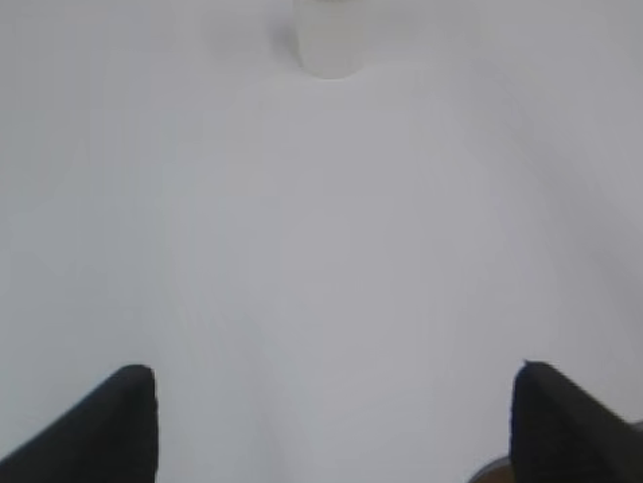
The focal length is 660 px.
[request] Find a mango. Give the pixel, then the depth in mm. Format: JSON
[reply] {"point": null, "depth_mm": null}
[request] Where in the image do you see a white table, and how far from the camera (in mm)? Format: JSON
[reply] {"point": [297, 273], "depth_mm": 428}
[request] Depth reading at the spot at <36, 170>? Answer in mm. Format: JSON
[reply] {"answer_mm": 486}
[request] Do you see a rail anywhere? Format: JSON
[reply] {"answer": false}
